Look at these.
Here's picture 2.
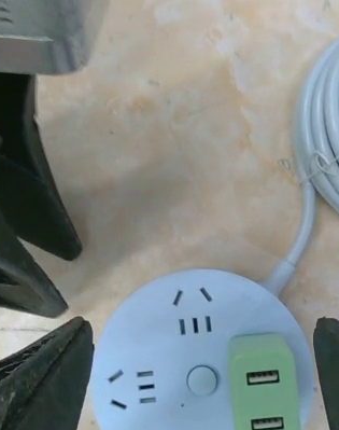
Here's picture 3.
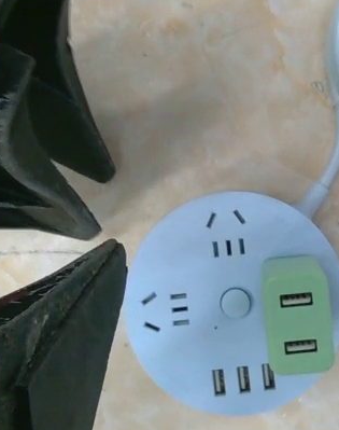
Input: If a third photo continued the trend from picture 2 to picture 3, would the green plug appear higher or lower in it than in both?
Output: higher
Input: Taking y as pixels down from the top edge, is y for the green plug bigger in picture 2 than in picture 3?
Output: yes
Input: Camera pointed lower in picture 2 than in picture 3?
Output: no
